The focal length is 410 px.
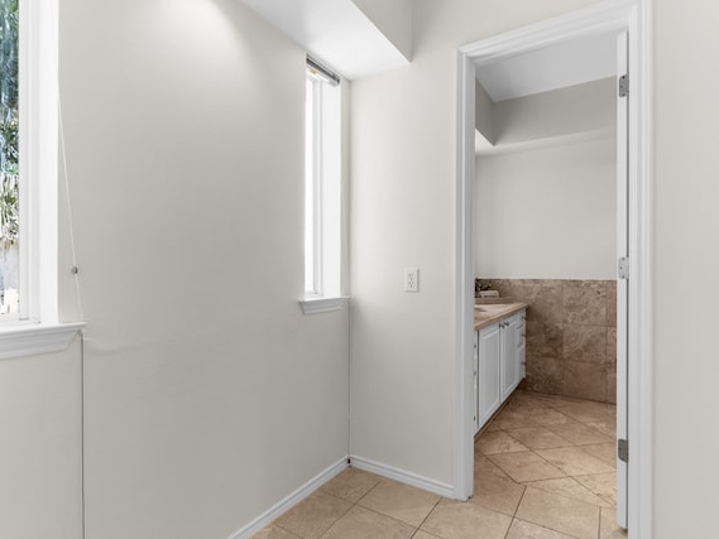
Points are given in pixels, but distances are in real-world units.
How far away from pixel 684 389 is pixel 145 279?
78.2 inches

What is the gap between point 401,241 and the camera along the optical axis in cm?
222

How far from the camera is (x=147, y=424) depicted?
4.41ft

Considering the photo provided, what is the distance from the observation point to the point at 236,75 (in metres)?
1.65

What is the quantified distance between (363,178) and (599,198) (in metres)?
2.48

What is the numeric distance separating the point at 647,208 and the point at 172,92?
182 centimetres

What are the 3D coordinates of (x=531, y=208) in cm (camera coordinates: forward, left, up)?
(400, -164, 58)

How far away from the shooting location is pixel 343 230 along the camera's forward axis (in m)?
2.34

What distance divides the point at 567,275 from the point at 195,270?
11.2 ft

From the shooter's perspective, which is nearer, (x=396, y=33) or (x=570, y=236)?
(x=396, y=33)

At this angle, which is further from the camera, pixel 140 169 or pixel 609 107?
pixel 609 107

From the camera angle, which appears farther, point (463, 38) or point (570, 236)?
point (570, 236)

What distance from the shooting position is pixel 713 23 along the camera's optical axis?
5.03ft

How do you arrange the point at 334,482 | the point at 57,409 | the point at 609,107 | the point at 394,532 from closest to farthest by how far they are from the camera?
1. the point at 57,409
2. the point at 394,532
3. the point at 334,482
4. the point at 609,107

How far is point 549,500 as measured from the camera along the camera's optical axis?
80.2 inches

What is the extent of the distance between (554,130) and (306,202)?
2495 millimetres

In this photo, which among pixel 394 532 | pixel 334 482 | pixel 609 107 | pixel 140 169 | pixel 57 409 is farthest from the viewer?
pixel 609 107

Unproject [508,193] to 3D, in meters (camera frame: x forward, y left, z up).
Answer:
(4.10, -1.46, 0.75)

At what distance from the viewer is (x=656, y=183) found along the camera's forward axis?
1.62 meters

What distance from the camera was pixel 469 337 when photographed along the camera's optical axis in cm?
211

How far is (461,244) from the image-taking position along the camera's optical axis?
6.71ft

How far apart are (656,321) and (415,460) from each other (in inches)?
51.0

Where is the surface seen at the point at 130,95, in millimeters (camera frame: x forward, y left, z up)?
(1286, 727, 553)
